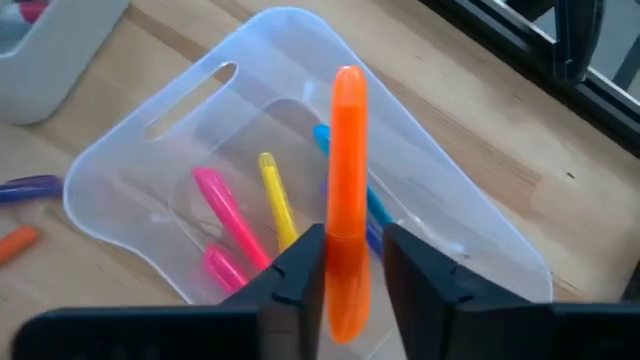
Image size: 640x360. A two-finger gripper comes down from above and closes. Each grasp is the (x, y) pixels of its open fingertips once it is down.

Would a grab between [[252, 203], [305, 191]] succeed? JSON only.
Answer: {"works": true}

